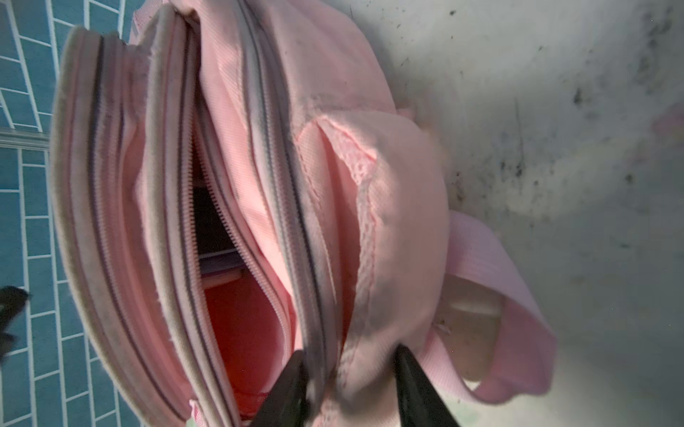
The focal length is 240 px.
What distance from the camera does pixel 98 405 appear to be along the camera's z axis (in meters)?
0.584

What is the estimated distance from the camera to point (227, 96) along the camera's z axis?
0.092 metres

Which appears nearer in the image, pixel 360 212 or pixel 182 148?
pixel 360 212

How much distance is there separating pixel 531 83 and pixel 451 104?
1.15 inches

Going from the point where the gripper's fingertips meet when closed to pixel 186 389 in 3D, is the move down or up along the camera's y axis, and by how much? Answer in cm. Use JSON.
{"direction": "down", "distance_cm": 2.2}

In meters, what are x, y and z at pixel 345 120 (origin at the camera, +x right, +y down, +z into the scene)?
(-0.001, -0.031, 0.078)

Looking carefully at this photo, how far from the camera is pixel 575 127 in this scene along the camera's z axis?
84mm

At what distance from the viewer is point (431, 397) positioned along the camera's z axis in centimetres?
6.9

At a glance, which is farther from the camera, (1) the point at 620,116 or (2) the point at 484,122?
(2) the point at 484,122

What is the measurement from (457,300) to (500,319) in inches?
0.69

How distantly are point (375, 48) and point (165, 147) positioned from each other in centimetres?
11.5

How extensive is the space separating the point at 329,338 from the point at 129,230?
0.094 metres

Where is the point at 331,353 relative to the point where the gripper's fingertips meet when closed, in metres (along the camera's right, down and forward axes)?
(-0.005, -0.008, -0.011)

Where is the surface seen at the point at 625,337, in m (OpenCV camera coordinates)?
(0.090, 0.035, 0.078)

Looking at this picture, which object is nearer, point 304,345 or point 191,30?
point 304,345

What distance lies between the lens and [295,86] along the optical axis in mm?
84

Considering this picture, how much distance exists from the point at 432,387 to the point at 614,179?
86 mm

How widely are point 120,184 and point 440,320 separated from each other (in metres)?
0.152

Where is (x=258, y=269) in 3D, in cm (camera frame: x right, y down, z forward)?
(-4.1, 2.0, 11.0)

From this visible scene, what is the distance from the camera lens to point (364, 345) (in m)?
0.079

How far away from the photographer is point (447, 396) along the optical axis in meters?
0.117

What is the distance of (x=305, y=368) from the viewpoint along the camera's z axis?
8.2cm

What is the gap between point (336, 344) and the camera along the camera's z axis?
83mm

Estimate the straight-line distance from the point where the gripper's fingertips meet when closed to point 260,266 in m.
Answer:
0.053

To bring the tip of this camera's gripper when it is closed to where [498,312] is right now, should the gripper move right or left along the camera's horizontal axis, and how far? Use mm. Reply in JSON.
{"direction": "right", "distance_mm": 65}
